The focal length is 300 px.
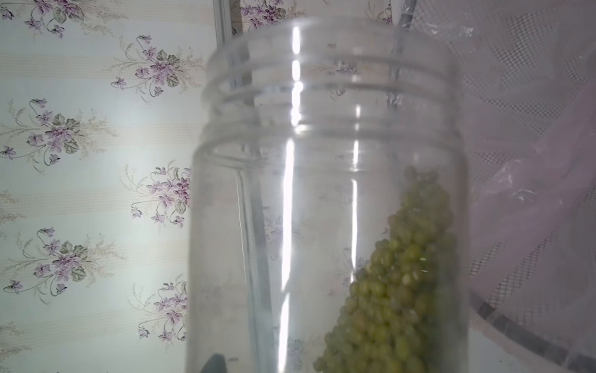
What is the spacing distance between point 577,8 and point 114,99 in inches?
26.74

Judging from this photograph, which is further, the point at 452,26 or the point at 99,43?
the point at 99,43

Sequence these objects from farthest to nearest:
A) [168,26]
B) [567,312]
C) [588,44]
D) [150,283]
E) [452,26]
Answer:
[168,26], [150,283], [588,44], [452,26], [567,312]

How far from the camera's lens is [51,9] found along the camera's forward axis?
1.950 ft

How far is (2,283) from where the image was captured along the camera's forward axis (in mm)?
540

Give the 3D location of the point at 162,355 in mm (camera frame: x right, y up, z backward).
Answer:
(-249, -295, -565)

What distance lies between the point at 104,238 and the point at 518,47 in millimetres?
662

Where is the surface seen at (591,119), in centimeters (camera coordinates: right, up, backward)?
(26.7, 5.7, -25.1)

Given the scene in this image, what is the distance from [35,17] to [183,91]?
0.27m

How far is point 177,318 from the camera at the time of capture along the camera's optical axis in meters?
0.58

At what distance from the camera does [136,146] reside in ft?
1.98

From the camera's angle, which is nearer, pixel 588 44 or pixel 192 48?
pixel 588 44

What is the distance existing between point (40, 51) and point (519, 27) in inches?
29.07

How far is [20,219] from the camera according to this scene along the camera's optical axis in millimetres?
557

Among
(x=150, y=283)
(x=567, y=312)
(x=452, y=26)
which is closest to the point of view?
(x=567, y=312)

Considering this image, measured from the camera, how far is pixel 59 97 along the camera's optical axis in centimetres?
58.7

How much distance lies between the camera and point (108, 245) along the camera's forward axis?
0.58 m

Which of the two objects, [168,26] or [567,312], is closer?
[567,312]

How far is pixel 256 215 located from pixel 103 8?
2.378 feet

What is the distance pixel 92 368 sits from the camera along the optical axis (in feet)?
1.79

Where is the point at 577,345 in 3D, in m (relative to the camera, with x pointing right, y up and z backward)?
(0.119, -0.063, -0.114)

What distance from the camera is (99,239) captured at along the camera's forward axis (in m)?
0.57

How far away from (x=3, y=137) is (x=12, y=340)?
325 millimetres
